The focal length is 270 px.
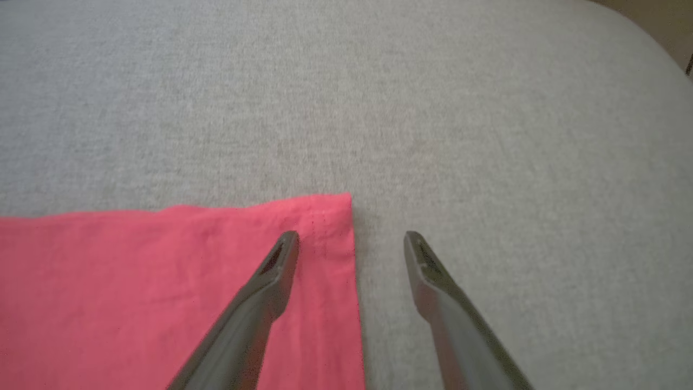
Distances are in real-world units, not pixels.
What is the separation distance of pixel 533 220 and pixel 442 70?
4.06 inches

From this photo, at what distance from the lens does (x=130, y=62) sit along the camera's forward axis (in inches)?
5.70

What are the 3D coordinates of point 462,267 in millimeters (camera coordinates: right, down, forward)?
(52, 23, 120)

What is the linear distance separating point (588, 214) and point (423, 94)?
10.9 centimetres

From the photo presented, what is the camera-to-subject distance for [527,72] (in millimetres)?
173

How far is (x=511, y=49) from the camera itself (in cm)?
18.1

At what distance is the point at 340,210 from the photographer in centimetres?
11.7

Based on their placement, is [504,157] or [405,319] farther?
[504,157]

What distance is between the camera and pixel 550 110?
0.16 meters

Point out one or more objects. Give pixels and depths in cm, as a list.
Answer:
- red cloth (135,281): 10.2 cm

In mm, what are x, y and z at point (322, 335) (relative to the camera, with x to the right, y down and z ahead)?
(-9, 45, 102)

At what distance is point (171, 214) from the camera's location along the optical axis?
0.11 meters

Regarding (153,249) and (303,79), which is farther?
(303,79)

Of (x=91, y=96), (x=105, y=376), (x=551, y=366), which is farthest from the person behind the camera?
(x=91, y=96)

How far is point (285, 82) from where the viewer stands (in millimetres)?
147

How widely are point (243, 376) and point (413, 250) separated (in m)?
0.07

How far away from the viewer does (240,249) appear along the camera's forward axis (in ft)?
0.36

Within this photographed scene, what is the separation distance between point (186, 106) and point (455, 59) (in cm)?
16.2
